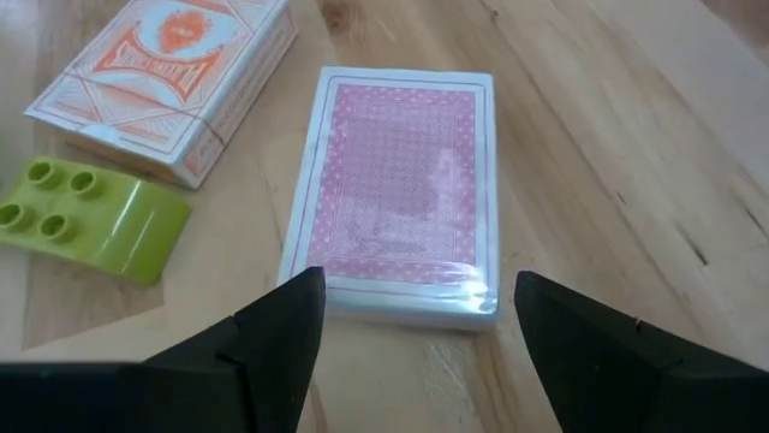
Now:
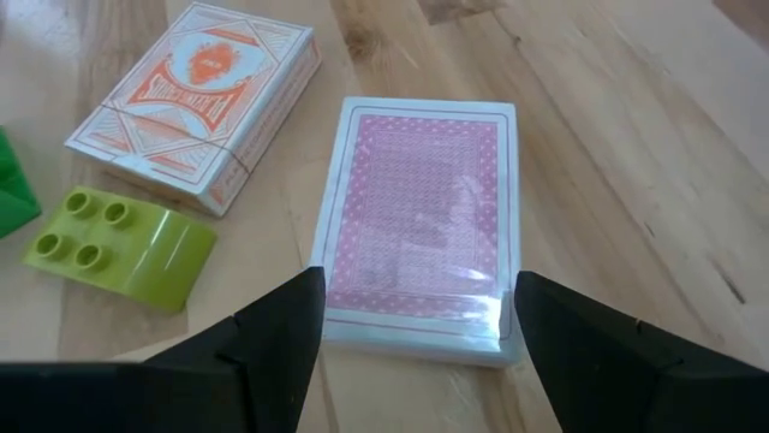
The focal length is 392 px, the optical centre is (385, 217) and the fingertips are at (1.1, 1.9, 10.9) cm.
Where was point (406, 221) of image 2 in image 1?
[385, 189]
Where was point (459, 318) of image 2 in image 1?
[439, 281]
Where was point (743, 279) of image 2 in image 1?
[705, 242]
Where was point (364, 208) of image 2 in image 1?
[343, 177]
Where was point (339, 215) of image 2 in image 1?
[317, 184]
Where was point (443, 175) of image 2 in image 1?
[421, 143]
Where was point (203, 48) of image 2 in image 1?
[173, 16]
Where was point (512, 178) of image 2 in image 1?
[489, 146]
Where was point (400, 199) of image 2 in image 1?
[379, 167]
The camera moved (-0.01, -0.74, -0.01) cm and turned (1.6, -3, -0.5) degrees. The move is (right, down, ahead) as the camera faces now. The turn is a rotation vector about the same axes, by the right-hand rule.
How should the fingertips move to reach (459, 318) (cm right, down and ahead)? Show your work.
In image 1: (439, 281)
Lens distortion: small
With the camera's turn undone = (439, 281) rotated by (-1.6, 3, 0.5) degrees = (460, 293)
Shift in y = 293 - 318 = -25 px
Pixels from centre = 293 - 217 = 76 px
Depth = (focal length × move down - pixels from centre × move ahead) / shift = (392 × (-0.74) - 76 × (-0.01)) / (-25) = (-290.08 - (-0.76)) / (-25) = -289.32 / (-25) = 11.6 cm
Right of the camera = (x - centre x) × depth / focal length = (459 - 385) × 11.6 / 392 = 2.2 cm
Down from the camera = (y - centre y) × depth / focal length = (318 - 217) × 11.6 / 392 = 3.0 cm
Offset = (right, down, depth) - fingertips = (2.2, 3.0, 11.6) - (1.1, 1.9, 10.9) = (1.1, 1.1, 0.7) cm
Would closing now pinch that exact spot? maybe
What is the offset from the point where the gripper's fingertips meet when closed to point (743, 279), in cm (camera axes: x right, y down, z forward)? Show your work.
In image 1: (705, 242)
Lens distortion: small
With the camera's turn undone = (705, 242) rotated by (-1.6, 3, 0.5) degrees = (741, 257)
Shift in y = 257 - 279 = -22 px
Pixels from centre = 257 - 217 = 40 px
Depth = (focal length × move down - pixels from centre × move ahead) / shift = (392 × (-0.74) - 40 × (-0.01)) / (-22) = (-290.08 - (-0.4)) / (-22) = -289.68 / (-22) = 13.2 cm
Right of the camera = (x - centre x) × depth / focal length = (743 - 385) × 13.2 / 392 = 12.1 cm
Down from the camera = (y - centre y) × depth / focal length = (279 - 217) × 13.2 / 392 = 2.1 cm
Offset = (right, down, depth) - fingertips = (12.1, 2.1, 13.2) - (1.1, 1.9, 10.9) = (11.0, 0.2, 2.3) cm
Would closing now pinch that exact spot? no
